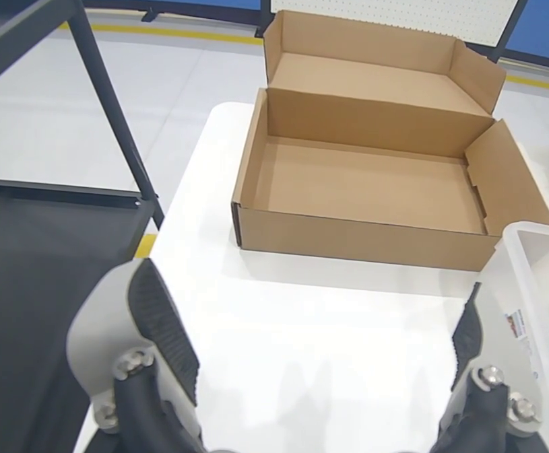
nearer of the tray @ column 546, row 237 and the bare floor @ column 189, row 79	the tray
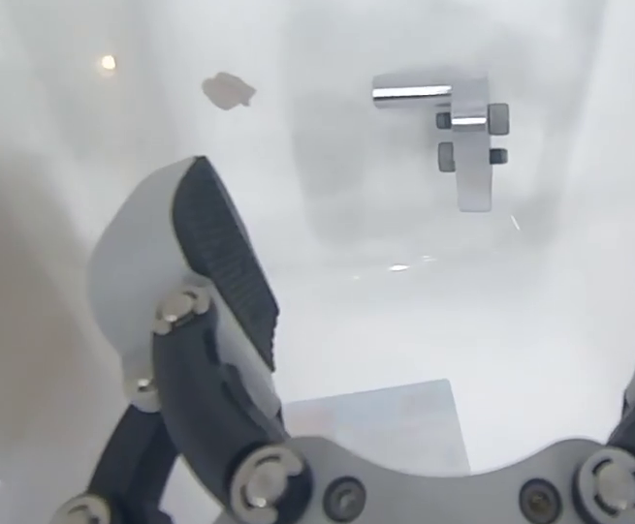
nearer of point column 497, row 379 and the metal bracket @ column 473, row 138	the metal bracket @ column 473, row 138
